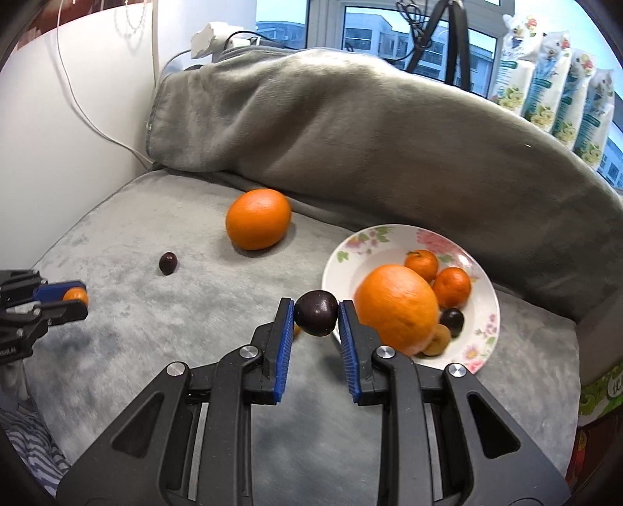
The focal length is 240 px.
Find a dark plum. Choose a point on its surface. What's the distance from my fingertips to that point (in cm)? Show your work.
Where the fingertips would meet: at (315, 311), depth ≈ 12.9 cm
Dark plum: at (316, 308), depth ≈ 11.9 cm
Ahead = object depth - fingertip depth = 11.9 - 12.9 = -1.0 cm
Right of the fingertips ≈ 0.0 cm
Down from the fingertips ≈ -0.5 cm
Straight-line distance = sqrt(ahead^2 + right^2 + down^2) = sqrt((-1.0)^2 + 0.0^2 + (-0.5)^2) = 1.1 cm
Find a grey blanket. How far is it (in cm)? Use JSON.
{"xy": [340, 130], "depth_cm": 22.6}
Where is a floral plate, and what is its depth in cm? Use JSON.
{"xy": [381, 245], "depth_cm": 25.0}
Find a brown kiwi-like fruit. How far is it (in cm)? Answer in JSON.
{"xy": [442, 336], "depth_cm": 16.5}
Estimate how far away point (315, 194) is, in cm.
30.7
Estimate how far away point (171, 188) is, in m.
0.351
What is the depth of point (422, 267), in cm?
21.5
